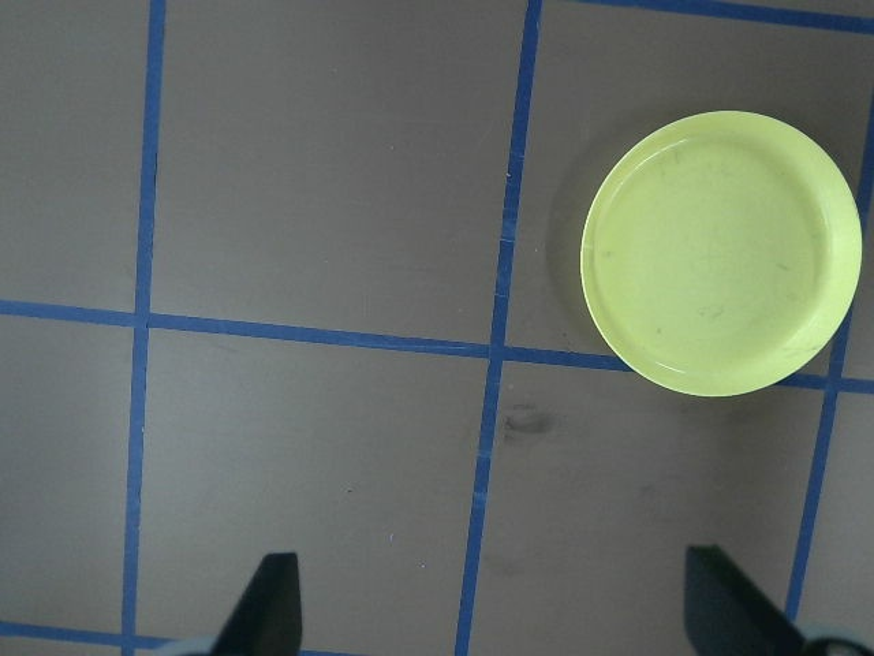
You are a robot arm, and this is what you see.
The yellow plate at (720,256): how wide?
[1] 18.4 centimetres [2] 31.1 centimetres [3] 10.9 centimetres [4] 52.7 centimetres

[1]

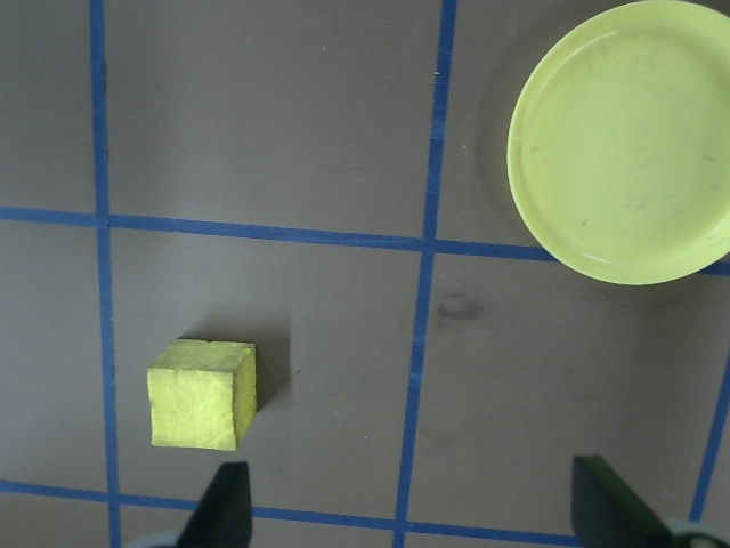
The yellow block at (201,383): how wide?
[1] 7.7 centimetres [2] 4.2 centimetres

[1]

